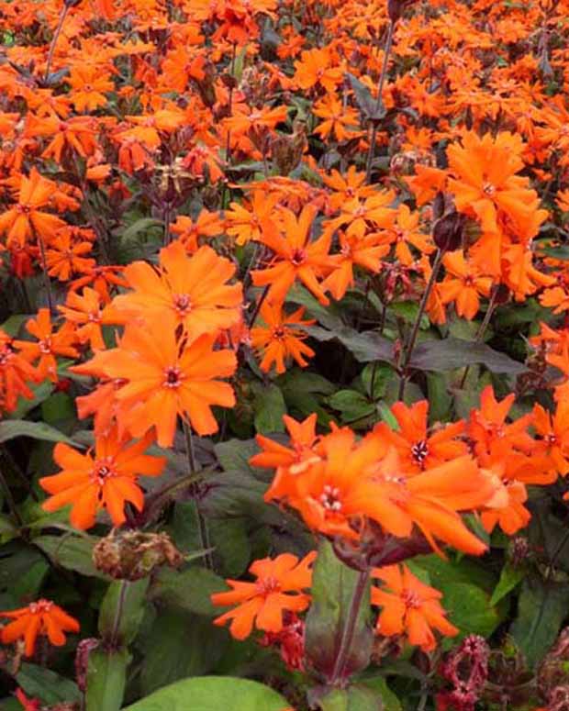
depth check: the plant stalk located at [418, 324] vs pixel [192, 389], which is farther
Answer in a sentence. Comparing how far the plant stalk located at [418, 324] and pixel [192, 389] are from the camera, the farther is the plant stalk located at [418, 324].
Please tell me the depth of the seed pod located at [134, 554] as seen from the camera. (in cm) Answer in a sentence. Relative to the camera, the seed pod located at [134, 554] sits at a depth of 41.4 cm.
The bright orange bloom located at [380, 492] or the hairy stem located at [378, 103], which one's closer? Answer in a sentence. Comparing the hairy stem located at [378, 103] with the bright orange bloom located at [380, 492], the nearer to the camera is the bright orange bloom.
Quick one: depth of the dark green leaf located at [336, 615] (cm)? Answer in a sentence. Along the camera's viewing axis, the dark green leaf located at [336, 615] is 40.3 cm out.
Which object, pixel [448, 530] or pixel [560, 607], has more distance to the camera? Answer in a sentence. Of pixel [448, 530] and pixel [560, 607], the more remote from the camera is pixel [560, 607].
